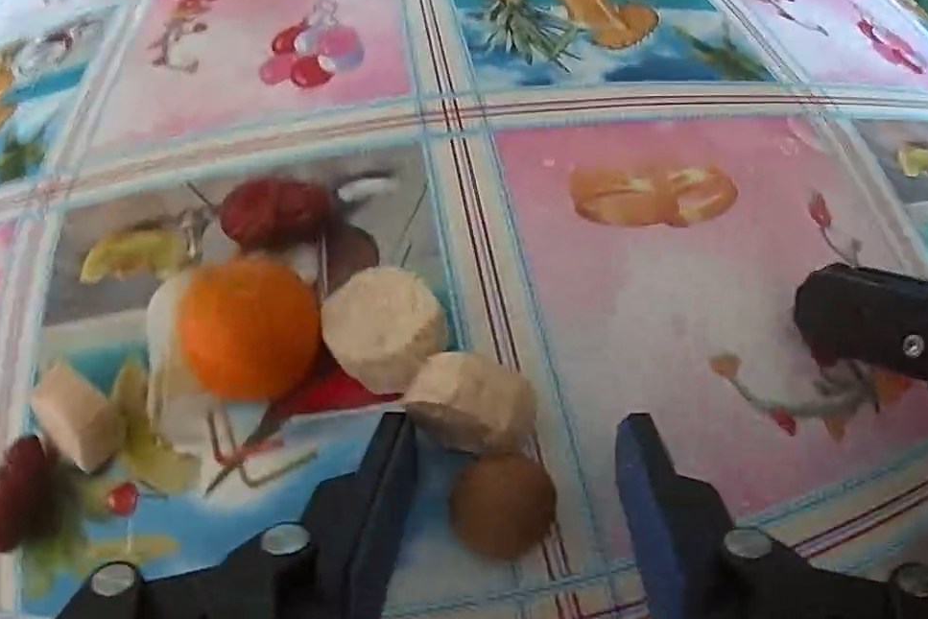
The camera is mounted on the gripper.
Input: What's bigger in reality, the round brown fruit at (506,493) or the orange at (249,324)?
A) the round brown fruit
B) the orange
Output: B
Input: Versus the orange at (249,324), is the round brown fruit at (506,493) further right or further left in the image?
A) left
B) right
Output: B
Input: Compared to the orange at (249,324), is the round brown fruit at (506,493) down or up on screen?
A) down
B) up
Output: A
